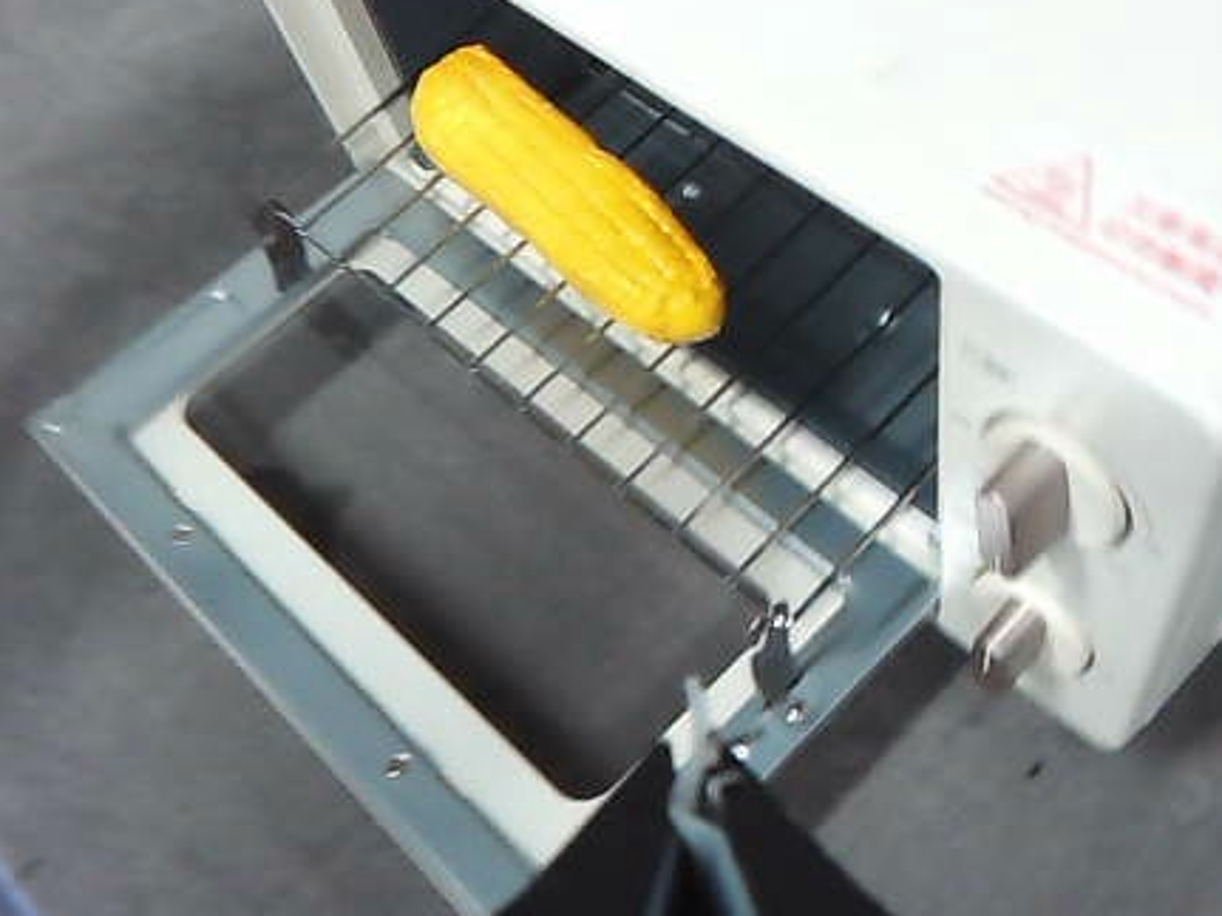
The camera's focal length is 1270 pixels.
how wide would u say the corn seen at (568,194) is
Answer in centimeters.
3.7 cm
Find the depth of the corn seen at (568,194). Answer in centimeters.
36.9 cm
